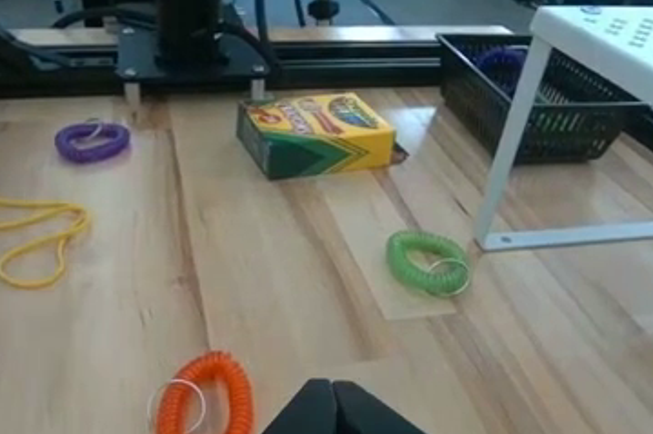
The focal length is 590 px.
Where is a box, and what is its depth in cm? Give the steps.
Location: (313, 135)
Endpoints: (243, 142), (392, 128)
Size in pixels = sqrt((392 - 243)**2 + (142 - 128)**2) = 150 px
Actual size ~ 10.7 cm
Depth = focal length * actual size / size in pixels = 590 * 10.7 / 150 = 42.1 cm
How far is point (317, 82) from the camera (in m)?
0.537
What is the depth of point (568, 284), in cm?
34.2
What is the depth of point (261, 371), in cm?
27.9
